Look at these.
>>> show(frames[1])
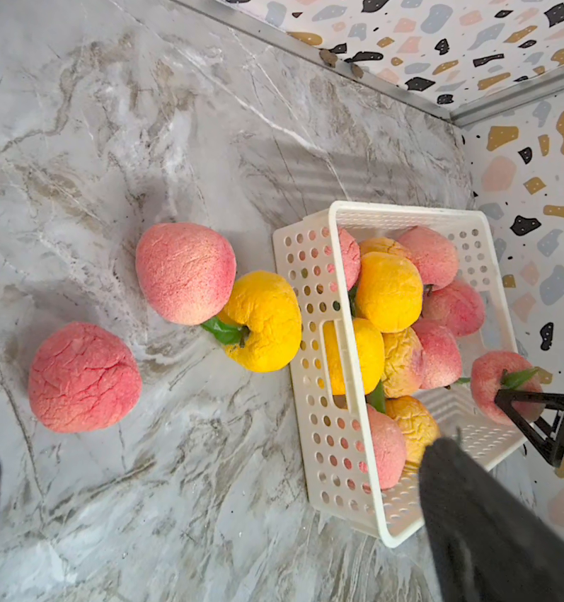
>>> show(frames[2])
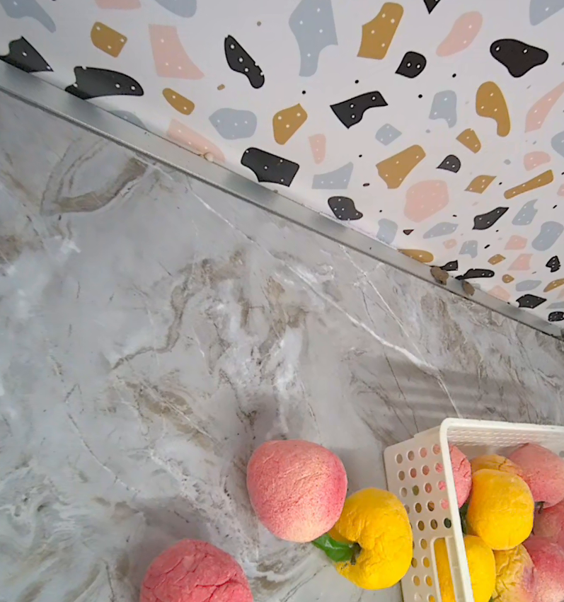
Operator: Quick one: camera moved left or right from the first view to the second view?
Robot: Left.
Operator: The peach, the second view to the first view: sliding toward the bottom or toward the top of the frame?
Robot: Toward the top.
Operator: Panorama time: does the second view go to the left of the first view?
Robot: Yes.
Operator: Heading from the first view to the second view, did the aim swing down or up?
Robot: Up.
